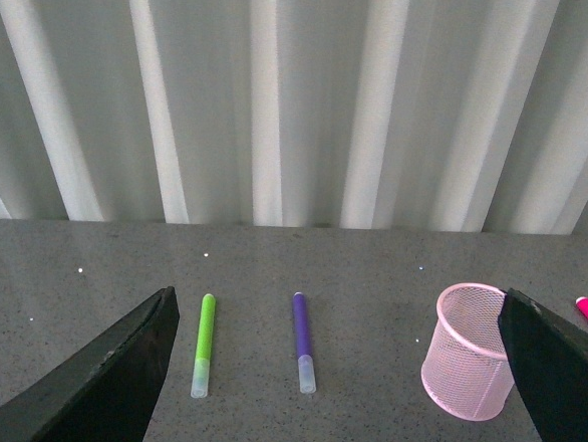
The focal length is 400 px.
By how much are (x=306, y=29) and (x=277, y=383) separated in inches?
16.55

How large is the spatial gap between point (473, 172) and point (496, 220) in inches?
5.71

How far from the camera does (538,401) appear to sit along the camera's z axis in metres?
0.085

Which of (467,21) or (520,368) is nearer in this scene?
(520,368)

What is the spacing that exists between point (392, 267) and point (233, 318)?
0.241m

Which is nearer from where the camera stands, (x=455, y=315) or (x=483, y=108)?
(x=455, y=315)

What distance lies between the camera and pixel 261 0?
1.570 feet

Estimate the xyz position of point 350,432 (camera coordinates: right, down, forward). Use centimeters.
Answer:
(5.2, 19.2, 36.1)

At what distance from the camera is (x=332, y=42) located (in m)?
0.539

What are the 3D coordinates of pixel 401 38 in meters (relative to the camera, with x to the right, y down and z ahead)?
(0.135, -0.227, 0.495)

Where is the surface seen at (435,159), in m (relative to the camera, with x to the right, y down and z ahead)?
(0.229, -0.099, 0.641)

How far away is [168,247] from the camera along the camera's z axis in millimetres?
597

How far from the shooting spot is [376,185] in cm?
61.4

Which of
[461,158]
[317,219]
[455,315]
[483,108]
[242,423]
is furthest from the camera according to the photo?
[317,219]

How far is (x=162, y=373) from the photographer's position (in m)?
0.091

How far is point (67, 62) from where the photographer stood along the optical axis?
0.524 meters

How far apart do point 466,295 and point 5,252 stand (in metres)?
0.610

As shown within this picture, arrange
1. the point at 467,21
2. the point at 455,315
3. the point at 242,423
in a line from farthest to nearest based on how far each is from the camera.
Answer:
the point at 467,21
the point at 455,315
the point at 242,423

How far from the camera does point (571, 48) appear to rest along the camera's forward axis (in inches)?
21.26

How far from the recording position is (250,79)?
0.555 metres

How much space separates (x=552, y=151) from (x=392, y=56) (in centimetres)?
30.5

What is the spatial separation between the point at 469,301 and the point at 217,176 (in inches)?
16.50

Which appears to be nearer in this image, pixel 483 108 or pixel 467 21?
pixel 467 21
